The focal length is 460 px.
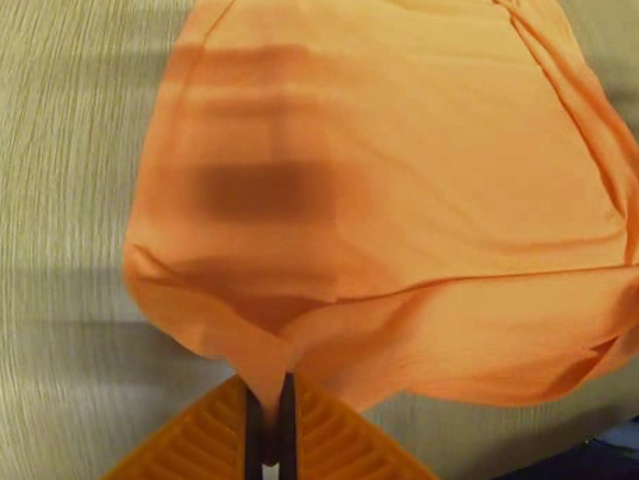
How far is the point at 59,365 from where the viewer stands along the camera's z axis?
19.1 centimetres

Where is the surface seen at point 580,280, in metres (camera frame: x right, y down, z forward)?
(0.168, 0.033, 0.250)

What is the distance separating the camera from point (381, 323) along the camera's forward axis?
0.22 metres

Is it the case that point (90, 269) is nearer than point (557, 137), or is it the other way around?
point (90, 269)

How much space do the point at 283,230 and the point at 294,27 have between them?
5.68 inches

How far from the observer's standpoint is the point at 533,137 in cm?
28.0

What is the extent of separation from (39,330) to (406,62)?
0.919 ft

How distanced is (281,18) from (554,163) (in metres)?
0.21

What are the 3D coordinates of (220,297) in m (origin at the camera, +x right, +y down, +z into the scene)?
(-0.047, 0.032, 0.211)

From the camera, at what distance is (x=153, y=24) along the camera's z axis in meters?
0.23

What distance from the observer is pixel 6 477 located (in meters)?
0.17

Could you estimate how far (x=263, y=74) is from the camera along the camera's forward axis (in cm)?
23.8

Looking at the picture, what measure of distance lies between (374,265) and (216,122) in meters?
0.12

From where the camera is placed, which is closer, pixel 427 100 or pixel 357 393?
pixel 357 393

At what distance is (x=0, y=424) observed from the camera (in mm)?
176

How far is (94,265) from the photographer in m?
0.20

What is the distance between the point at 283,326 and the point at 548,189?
0.658 feet

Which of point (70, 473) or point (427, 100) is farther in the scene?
point (427, 100)

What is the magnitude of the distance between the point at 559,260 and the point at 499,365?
0.09 meters

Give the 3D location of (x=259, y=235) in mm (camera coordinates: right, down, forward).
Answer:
(-30, -2, 222)

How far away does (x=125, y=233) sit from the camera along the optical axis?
210mm
